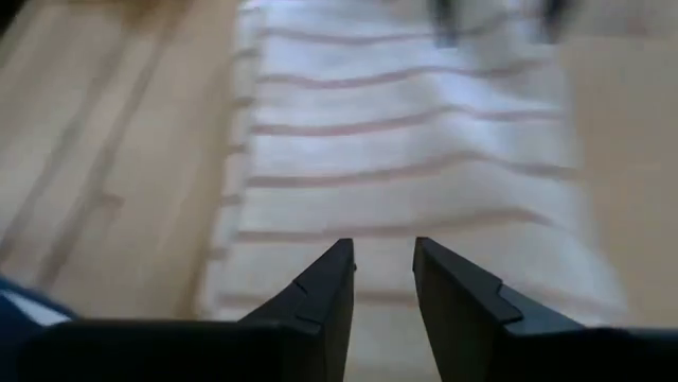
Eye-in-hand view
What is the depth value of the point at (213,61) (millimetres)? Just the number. 260
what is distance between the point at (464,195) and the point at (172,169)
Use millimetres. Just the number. 191
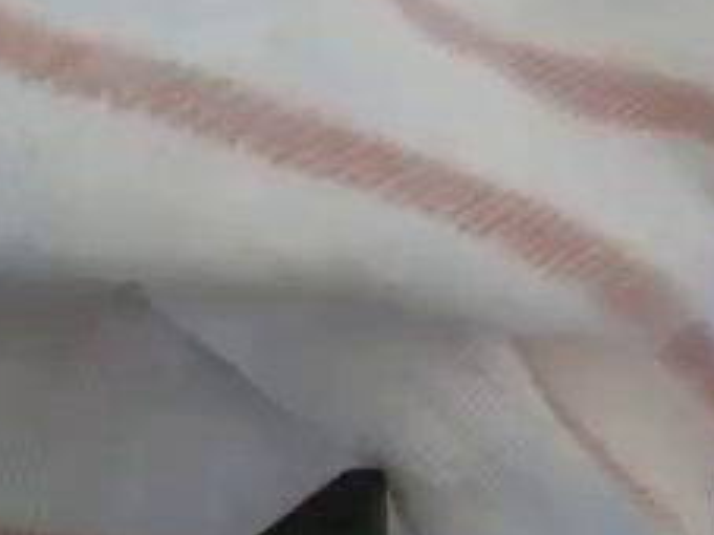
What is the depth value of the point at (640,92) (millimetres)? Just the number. 131
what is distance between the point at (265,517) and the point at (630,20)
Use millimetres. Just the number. 77
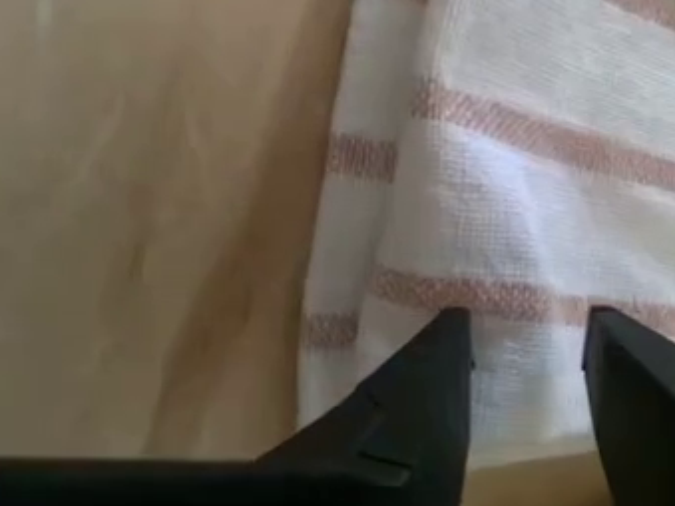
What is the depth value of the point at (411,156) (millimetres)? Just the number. 112
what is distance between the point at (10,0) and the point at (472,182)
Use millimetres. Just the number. 76
